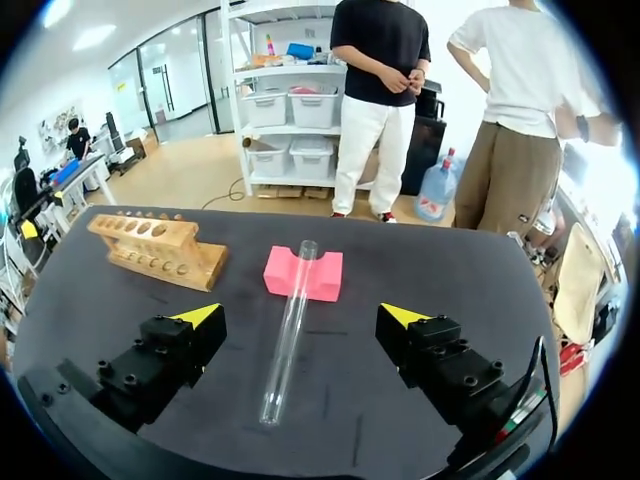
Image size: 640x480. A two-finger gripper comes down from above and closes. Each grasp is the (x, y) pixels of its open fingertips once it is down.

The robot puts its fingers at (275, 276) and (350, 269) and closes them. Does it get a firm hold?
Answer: No

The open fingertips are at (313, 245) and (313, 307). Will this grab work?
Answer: Yes

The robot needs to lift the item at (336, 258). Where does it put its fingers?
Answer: [[295, 252], [315, 305]]

